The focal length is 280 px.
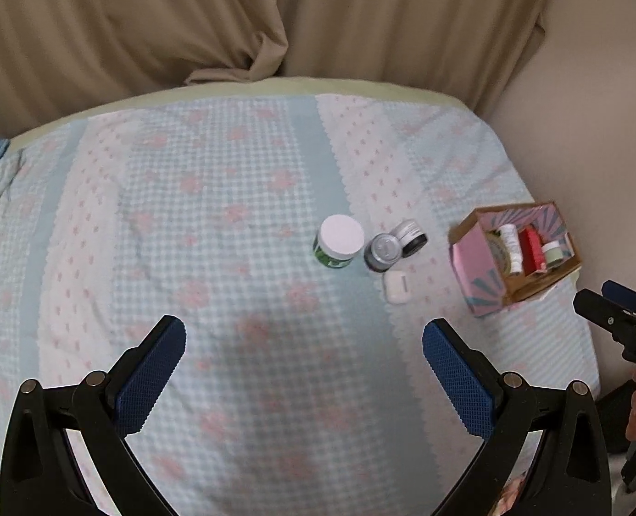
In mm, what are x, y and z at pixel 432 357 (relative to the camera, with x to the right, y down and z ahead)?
(45, 39, 101)

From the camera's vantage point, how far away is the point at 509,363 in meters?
0.408

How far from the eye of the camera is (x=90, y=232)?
0.385m

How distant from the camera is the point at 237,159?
505mm

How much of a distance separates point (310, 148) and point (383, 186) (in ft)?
0.549

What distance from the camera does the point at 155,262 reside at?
39.2 centimetres

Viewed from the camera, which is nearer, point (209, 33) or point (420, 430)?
point (420, 430)

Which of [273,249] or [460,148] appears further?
[460,148]

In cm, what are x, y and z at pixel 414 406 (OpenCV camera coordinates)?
(14.6, 22.4, 36.4)

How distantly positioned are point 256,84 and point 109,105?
1.392 feet

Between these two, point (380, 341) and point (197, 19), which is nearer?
point (380, 341)

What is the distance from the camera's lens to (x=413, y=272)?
0.468 meters

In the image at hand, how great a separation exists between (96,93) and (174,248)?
0.593m

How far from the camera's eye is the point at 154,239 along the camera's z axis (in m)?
0.407

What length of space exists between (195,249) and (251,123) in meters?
0.316

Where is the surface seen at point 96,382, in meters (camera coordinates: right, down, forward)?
(-0.066, 0.039, 0.060)

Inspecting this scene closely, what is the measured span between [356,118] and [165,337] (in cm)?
65.1

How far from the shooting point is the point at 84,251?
0.369m

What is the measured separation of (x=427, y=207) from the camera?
0.533m

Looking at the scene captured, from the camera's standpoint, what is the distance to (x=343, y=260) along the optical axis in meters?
0.419

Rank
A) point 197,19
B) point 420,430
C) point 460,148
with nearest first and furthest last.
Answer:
point 420,430
point 197,19
point 460,148

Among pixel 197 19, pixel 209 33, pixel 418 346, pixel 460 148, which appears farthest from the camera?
pixel 460 148

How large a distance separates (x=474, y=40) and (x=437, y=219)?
72.6 cm
